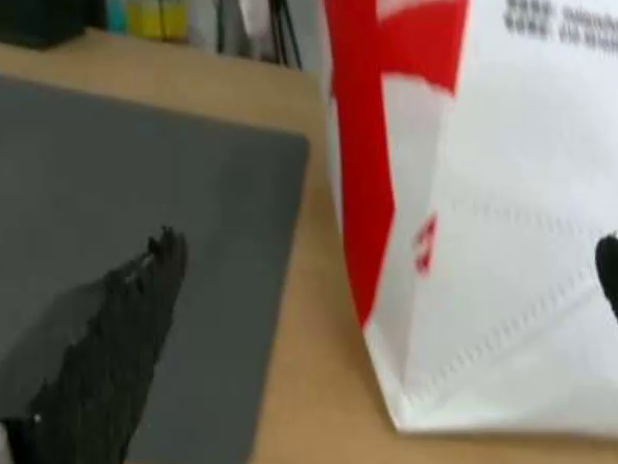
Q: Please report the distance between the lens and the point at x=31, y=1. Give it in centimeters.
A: I'd say 68.7 cm.
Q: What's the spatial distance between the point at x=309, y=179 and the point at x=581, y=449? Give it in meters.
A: Estimated: 0.303 m.
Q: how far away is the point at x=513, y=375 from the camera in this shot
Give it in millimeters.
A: Depth: 241 mm.
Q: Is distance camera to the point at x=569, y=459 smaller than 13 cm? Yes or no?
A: no
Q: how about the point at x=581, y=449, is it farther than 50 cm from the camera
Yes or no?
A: no
